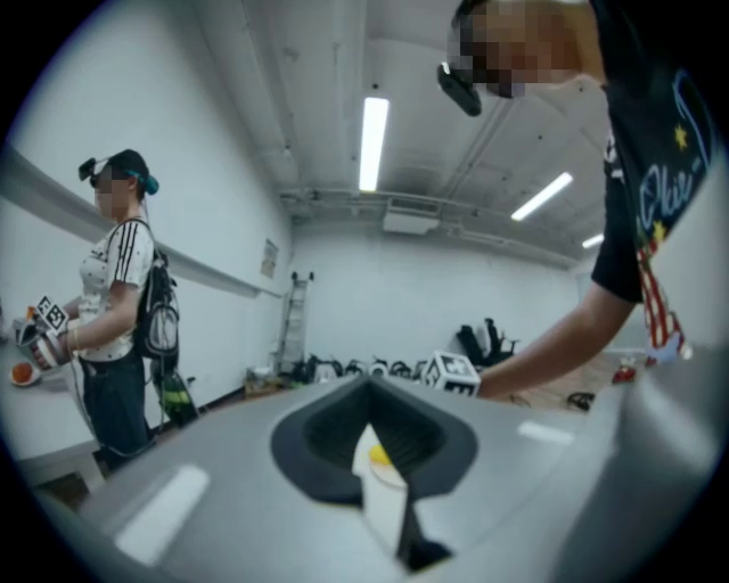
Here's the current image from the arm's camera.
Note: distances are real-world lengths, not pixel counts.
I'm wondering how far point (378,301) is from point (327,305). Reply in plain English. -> 0.95 m or so.
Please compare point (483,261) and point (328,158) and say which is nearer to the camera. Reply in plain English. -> I'd say point (328,158).
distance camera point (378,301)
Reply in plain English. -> About 3.17 m.
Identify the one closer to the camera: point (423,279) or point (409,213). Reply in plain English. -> Looks like point (409,213).
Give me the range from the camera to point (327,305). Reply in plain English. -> Looks like 3.09 m.
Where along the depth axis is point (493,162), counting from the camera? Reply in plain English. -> Roughly 2.04 m.
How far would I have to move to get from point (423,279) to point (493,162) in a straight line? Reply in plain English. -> Roughly 2.48 m in a straight line.
